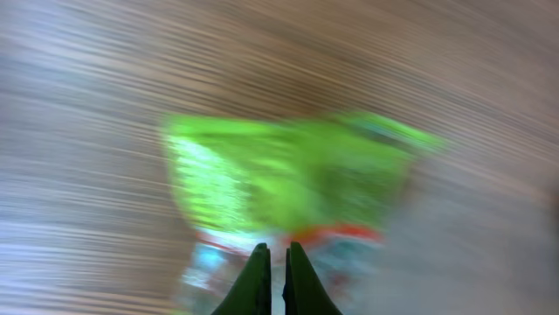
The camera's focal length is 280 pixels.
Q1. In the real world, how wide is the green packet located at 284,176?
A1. 2.5 in.

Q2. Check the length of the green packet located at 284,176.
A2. 6.0 in.

